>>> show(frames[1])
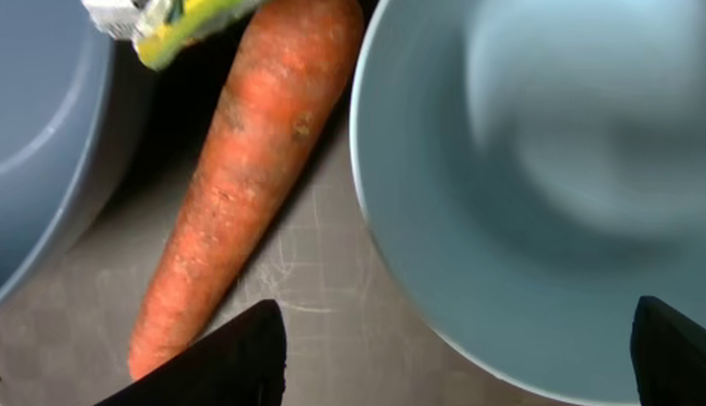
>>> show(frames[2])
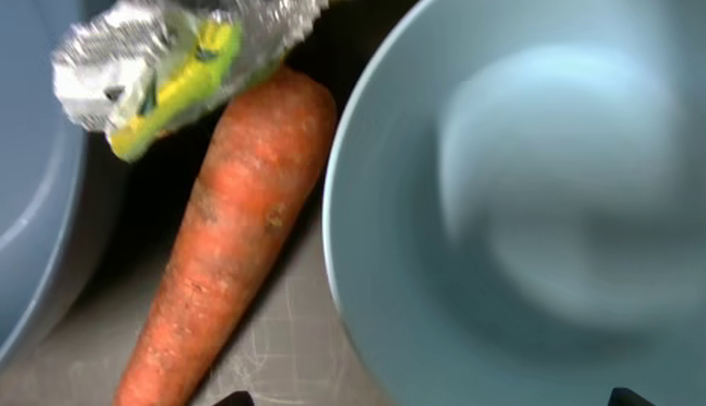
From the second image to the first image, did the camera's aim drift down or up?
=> down
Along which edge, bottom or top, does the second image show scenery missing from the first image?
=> top
